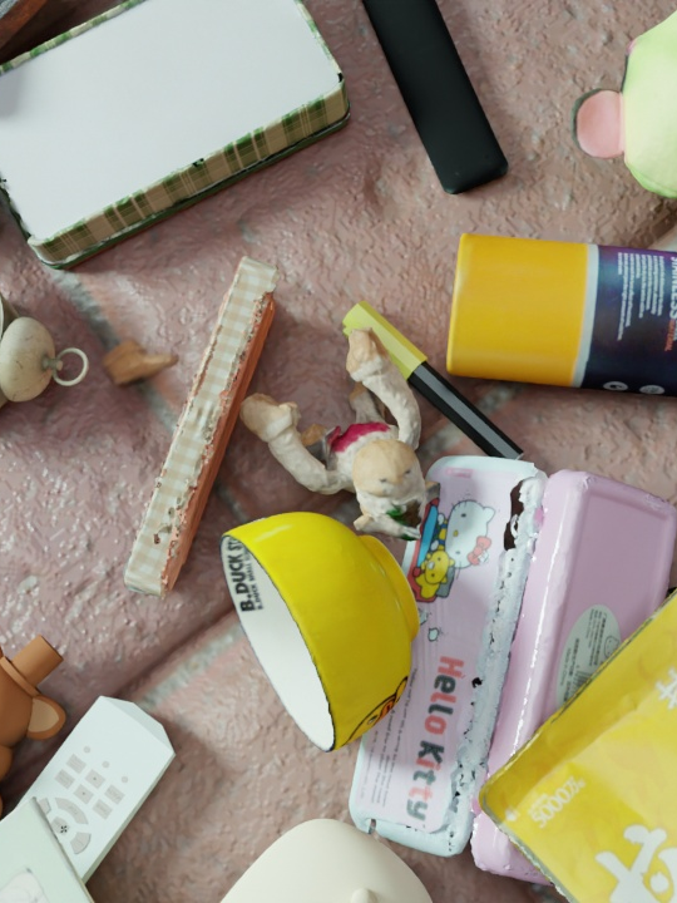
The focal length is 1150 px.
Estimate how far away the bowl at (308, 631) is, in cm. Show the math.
Edge pixels: (260, 518), (366, 732)
Physical size ≈ 11.7 cm
Apparent size = sqrt((366 - 260)^2 + (732 - 518)^2) = 239 px
Depth = focal length * physical size / apparent size = 1150 * 11.7 / 239 = 56.3 cm
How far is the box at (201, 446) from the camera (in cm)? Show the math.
Edge pixels: (263, 261), (145, 593)
Physical size ≈ 18.7 cm
Apparent size = sqrt((263 - 145)^2 + (593 - 261)^2) = 352 px
Depth = focal length * physical size / apparent size = 1150 * 18.7 / 352 = 61.1 cm
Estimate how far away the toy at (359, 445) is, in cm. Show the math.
Edge pixels: (245, 398), (418, 536)
Physical size ≈ 11.5 cm
Apparent size = sqrt((418 - 245)^2 + (536 - 398)^2) = 221 px
Depth = focal length * physical size / apparent size = 1150 * 11.5 / 221 = 59.8 cm
